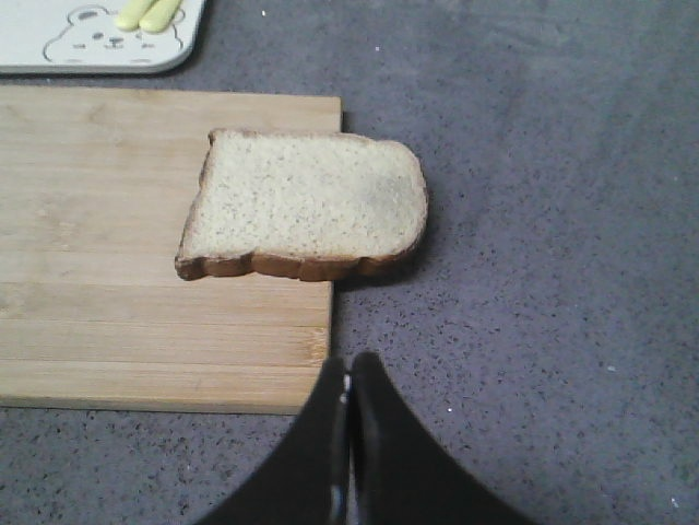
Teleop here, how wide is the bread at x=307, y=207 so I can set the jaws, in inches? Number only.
5.4

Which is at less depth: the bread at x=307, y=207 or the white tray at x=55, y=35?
bread

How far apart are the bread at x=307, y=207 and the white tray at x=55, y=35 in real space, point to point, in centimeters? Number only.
31.3

